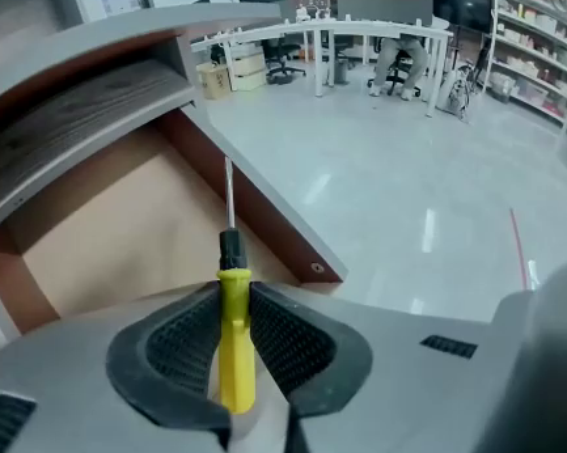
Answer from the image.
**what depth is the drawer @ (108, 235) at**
11.8 centimetres.

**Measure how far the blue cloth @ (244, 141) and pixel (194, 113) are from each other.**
Not in frame.

